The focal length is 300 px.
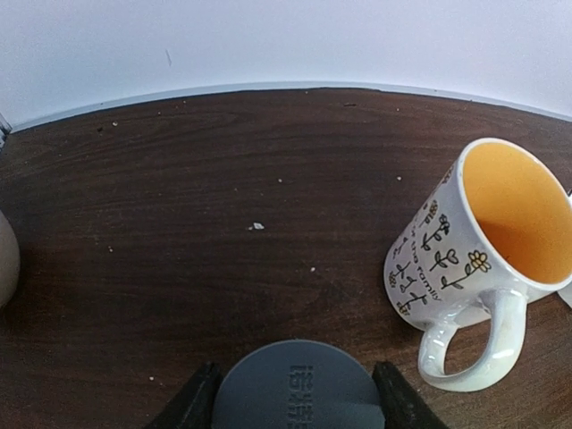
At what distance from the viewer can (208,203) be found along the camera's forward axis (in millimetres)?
246

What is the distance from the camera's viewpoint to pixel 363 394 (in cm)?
8.6

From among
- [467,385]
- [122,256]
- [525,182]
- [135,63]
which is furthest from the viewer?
[135,63]

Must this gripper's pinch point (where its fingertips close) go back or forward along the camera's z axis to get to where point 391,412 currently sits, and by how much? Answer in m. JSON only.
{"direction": "back", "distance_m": 0.017}

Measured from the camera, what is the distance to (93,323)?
0.190 meters

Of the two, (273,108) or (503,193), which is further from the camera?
(273,108)

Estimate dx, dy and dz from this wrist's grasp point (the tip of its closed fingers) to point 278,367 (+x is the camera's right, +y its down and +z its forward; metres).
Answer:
(-0.006, -0.005, -0.001)

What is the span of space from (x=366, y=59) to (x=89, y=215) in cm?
35.2

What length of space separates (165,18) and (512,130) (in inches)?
18.02

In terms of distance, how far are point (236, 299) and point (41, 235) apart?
0.207 m

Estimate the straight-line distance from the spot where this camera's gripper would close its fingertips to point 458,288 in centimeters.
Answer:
9.3

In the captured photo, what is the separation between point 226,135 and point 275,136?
0.160 ft

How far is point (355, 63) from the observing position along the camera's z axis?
33.2cm

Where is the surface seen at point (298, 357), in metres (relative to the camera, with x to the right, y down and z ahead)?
(0.001, 0.045, 0.095)

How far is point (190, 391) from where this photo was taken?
0.072 metres

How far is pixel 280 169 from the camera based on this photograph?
0.875 feet

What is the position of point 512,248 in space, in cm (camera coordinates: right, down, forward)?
(15.0, 1.7, 17.0)

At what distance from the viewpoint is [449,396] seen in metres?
0.180

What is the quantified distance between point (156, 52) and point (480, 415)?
472 millimetres

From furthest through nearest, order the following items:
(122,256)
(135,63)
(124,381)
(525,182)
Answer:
(135,63) → (122,256) → (124,381) → (525,182)

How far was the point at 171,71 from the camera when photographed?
31.1 cm

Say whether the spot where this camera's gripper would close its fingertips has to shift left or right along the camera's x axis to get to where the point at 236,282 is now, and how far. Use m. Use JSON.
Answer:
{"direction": "left", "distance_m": 0.043}

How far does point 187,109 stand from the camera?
11.86 inches

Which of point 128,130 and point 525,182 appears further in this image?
point 128,130

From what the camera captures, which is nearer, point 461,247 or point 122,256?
point 461,247

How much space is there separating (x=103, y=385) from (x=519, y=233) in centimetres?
31.1

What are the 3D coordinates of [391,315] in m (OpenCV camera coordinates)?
(0.073, 0.068, 0.210)
